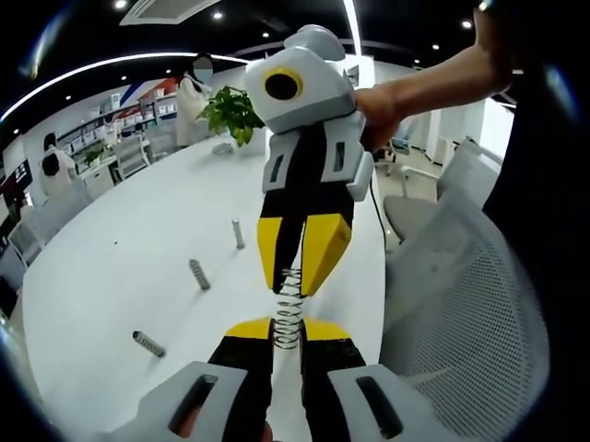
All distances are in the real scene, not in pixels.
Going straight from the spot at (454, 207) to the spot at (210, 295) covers 37.0 cm.
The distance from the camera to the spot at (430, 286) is 21.2 cm.
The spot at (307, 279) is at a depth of 10.2 cm.
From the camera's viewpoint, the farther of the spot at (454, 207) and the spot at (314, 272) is the spot at (454, 207).
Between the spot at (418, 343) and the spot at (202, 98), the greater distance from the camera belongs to the spot at (202, 98).
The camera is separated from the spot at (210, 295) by 25.9 cm.
